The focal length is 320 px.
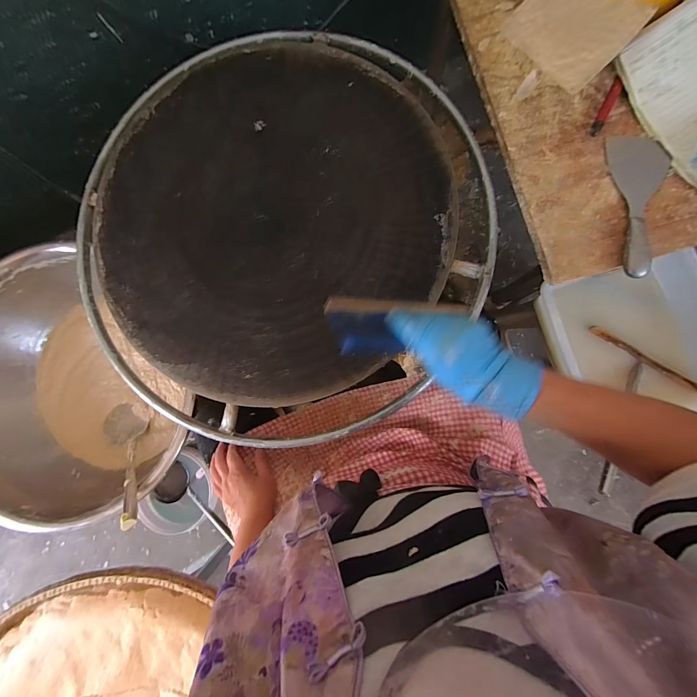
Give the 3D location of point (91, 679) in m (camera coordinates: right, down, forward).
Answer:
(-0.502, 0.647, 0.634)

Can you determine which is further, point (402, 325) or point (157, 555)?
point (157, 555)

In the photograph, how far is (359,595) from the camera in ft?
0.796

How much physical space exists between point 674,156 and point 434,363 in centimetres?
53.4

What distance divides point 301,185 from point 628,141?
0.512 metres

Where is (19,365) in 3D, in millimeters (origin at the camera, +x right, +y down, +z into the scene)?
(-852, 43, 841)

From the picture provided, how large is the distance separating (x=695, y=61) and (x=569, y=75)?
0.221m

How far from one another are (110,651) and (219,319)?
27.64 inches

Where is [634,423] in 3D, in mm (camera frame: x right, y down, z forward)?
(268, 71, 305)

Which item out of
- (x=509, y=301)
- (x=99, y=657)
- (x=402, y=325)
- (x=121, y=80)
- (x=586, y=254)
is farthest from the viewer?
(x=509, y=301)

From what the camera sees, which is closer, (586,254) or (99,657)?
(586,254)

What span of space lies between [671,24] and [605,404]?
1.942 feet

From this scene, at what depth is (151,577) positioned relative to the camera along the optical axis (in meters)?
0.647

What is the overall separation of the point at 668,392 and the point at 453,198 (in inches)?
23.15

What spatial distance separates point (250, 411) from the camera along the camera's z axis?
652mm

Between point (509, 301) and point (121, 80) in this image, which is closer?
point (121, 80)

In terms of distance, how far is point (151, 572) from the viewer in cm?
65.3

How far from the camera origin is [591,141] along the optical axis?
0.509m

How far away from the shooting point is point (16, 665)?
65.0 cm

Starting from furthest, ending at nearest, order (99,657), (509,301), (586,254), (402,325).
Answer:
(509,301), (99,657), (586,254), (402,325)

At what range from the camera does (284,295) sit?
50.4 centimetres

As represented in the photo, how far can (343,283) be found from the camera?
0.499 metres

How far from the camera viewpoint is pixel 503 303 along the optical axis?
3.370ft
